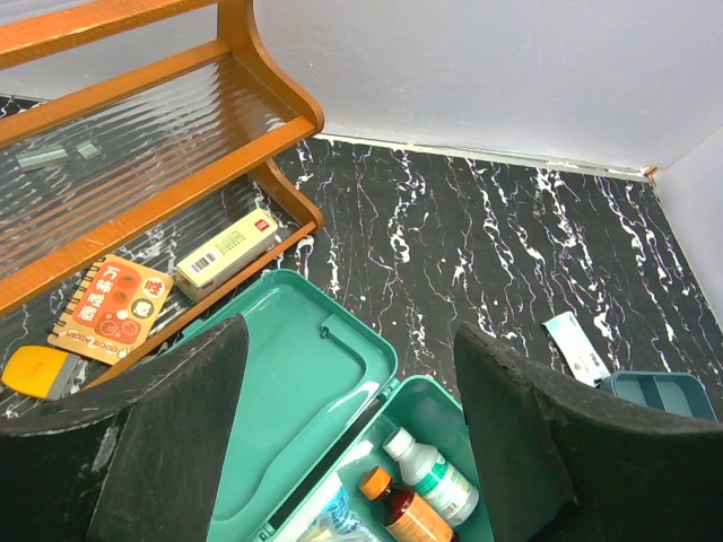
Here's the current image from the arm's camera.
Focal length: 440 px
How long is the white bottle at (433,477) at its longest point? A rough figure will do. Tell me briefly. Answer: End to end, the white bottle at (433,477) spans about 0.10 m.
What would you say the width of the white bottle at (433,477) is? A rough figure will do. Tell me briefly. Answer: To fit around the white bottle at (433,477), the fingers should spread 0.04 m.
